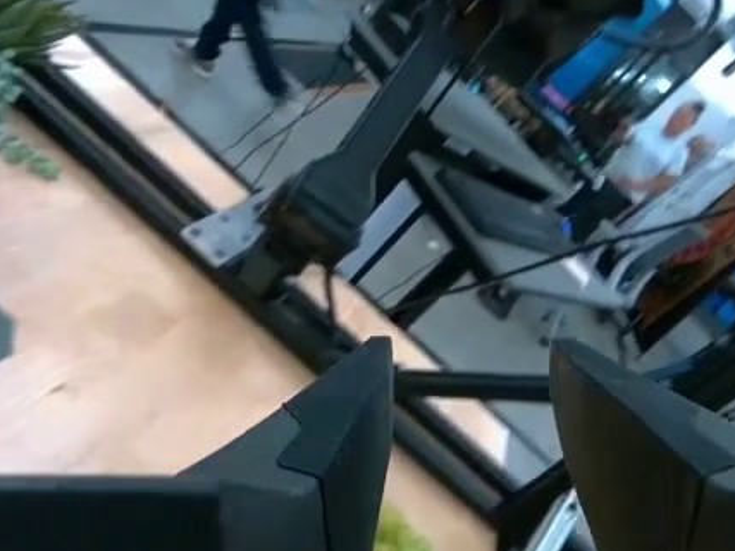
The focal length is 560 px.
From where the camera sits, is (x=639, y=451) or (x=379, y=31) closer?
(x=639, y=451)

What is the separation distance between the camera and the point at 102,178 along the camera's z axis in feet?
1.824

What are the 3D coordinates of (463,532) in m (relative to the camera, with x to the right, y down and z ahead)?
(0.095, 0.252, 0.541)

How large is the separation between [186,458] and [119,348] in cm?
10.1

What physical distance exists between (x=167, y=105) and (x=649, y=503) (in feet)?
8.499

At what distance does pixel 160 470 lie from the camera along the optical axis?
1.291 feet

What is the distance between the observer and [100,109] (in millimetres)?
605

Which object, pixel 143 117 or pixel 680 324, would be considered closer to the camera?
pixel 143 117

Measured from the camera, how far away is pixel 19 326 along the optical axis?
1.324ft

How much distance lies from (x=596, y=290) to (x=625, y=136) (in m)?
2.836

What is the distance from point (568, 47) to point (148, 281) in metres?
0.394

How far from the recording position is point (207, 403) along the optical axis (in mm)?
459

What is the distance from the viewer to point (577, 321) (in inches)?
158.89

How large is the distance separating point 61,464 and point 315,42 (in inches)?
161.07

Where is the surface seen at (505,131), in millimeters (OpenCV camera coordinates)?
(400, -417, 1581)

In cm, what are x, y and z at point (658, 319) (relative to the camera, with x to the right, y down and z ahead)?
(218.0, 32.8, 399.2)

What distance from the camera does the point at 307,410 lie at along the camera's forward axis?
7.6cm

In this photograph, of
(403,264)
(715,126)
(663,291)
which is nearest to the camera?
(403,264)

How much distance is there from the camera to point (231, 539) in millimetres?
41

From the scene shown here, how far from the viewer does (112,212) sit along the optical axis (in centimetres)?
54.1

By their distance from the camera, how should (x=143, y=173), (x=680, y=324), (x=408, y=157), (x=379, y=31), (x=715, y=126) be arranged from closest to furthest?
(x=143, y=173) → (x=408, y=157) → (x=379, y=31) → (x=715, y=126) → (x=680, y=324)

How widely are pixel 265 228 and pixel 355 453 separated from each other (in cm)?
47.8

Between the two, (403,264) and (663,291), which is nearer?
(403,264)
